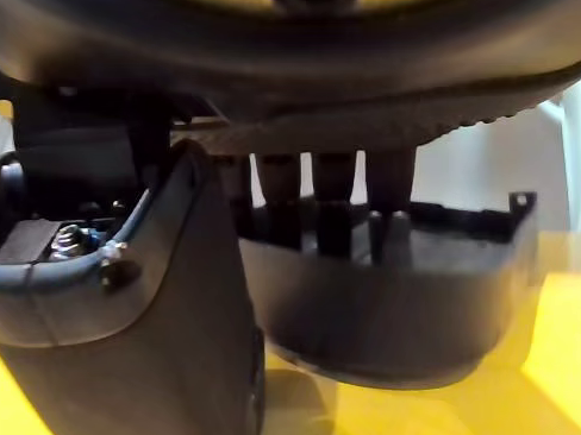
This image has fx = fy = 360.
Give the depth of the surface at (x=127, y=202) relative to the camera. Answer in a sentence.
The z-distance from the camera to the surface at (x=127, y=202) is 6.1 cm.
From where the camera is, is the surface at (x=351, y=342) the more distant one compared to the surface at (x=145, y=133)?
Yes.
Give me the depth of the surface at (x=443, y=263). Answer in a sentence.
The estimated depth of the surface at (x=443, y=263) from the camera is 13.4 cm.
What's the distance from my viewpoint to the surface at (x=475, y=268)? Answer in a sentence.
In camera coordinates, the surface at (x=475, y=268) has a depth of 13.4 cm.
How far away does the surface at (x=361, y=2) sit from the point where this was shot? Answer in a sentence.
The surface at (x=361, y=2) sits 5.0 cm from the camera.
